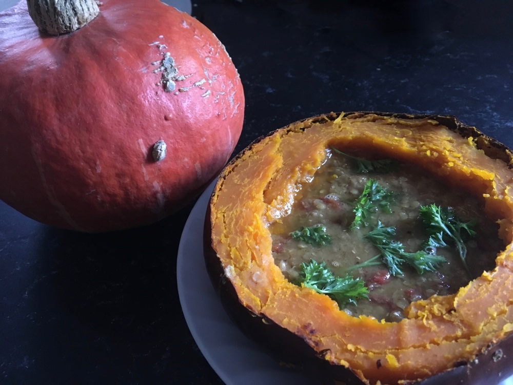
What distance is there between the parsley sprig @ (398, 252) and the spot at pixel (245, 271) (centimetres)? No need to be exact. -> around 8 centimetres
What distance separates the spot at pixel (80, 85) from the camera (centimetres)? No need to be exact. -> around 36 centimetres
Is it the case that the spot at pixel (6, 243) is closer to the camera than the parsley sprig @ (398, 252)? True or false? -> false
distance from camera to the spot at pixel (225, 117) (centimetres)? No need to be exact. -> around 41 centimetres
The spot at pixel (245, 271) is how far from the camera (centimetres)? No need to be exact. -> around 34 centimetres
